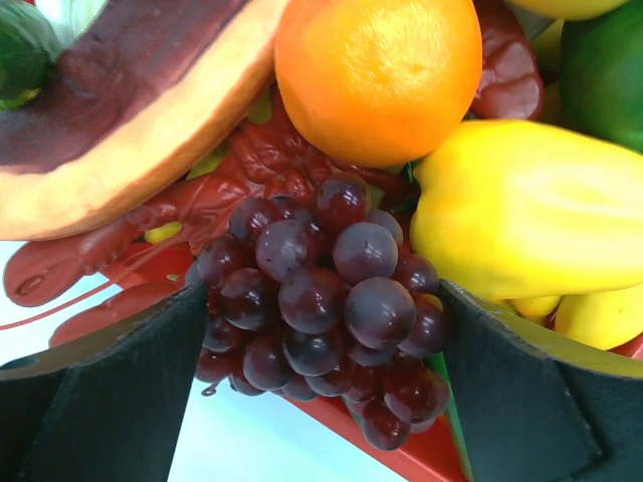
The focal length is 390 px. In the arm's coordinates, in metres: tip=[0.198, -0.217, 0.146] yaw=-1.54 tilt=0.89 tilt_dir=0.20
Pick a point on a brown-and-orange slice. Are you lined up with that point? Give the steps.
Brown-and-orange slice: at (131, 131)
Where the gripper would land if lowered vertically: (321, 283)
Error right in the picture: about -0.086 m
Error up in the picture: about 0.066 m
Picture right, in the arm's axes = (cos(yaw), sin(yaw)) = (cos(-1.54), sin(-1.54)) = (0.031, -1.000)
Picture up, in the arm's axes = (-sin(yaw), cos(yaw)) = (1.000, 0.031)
Move = error right * picture right + error up * picture up = -0.086 * (0.031, -1.000) + 0.066 * (1.000, 0.031) = (0.063, 0.088) m
Target = tip + move = (0.198, -0.217) + (0.063, 0.088) = (0.261, -0.129) m
Length of the move = sqrt(0.063^2 + 0.088^2) = 0.108 m
Lined up (within 0.02 m)? 0.108 >= 0.02, so no
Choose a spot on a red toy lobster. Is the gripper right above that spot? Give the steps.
Red toy lobster: at (261, 172)
Where the gripper would land if lowered vertically: (321, 283)
Error right in the picture: about -0.037 m
Error up in the picture: about 0.050 m
Picture right, in the arm's axes = (cos(yaw), sin(yaw)) = (cos(-1.54), sin(-1.54)) = (0.031, -1.000)
Picture up, in the arm's axes = (-sin(yaw), cos(yaw)) = (1.000, 0.031)
Move = error right * picture right + error up * picture up = -0.037 * (0.031, -1.000) + 0.050 * (1.000, 0.031) = (0.049, 0.039) m
Target = tip + move = (0.198, -0.217) + (0.049, 0.039) = (0.247, -0.178) m
Length of the move = sqrt(0.049^2 + 0.039^2) = 0.063 m
Lined up (within 0.02 m)? 0.063 >= 0.02, so no
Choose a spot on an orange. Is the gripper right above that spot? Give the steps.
Orange: at (376, 71)
Where the gripper would land if lowered vertically: (321, 283)
Error right in the picture: about 0.023 m
Error up in the picture: about 0.070 m
Picture right, in the arm's axes = (cos(yaw), sin(yaw)) = (cos(-1.54), sin(-1.54)) = (0.031, -1.000)
Picture up, in the arm's axes = (-sin(yaw), cos(yaw)) = (1.000, 0.031)
Move = error right * picture right + error up * picture up = 0.023 * (0.031, -1.000) + 0.070 * (1.000, 0.031) = (0.071, -0.021) m
Target = tip + move = (0.198, -0.217) + (0.071, -0.021) = (0.269, -0.238) m
Length of the move = sqrt(0.071^2 + (-0.021)^2) = 0.074 m
Lined up (within 0.02 m)? 0.074 >= 0.02, so no
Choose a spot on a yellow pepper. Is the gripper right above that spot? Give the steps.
Yellow pepper: at (522, 221)
Where the gripper would land if lowered vertically: (321, 283)
Error right in the picture: about 0.073 m
Error up in the picture: about 0.023 m
Picture right, in the arm's axes = (cos(yaw), sin(yaw)) = (cos(-1.54), sin(-1.54)) = (0.031, -1.000)
Picture up, in the arm's axes = (-sin(yaw), cos(yaw)) = (1.000, 0.031)
Move = error right * picture right + error up * picture up = 0.073 * (0.031, -1.000) + 0.023 * (1.000, 0.031) = (0.025, -0.072) m
Target = tip + move = (0.198, -0.217) + (0.025, -0.072) = (0.223, -0.289) m
Length of the move = sqrt(0.025^2 + (-0.072)^2) = 0.076 m
Lined up (within 0.02 m)? 0.076 >= 0.02, so no
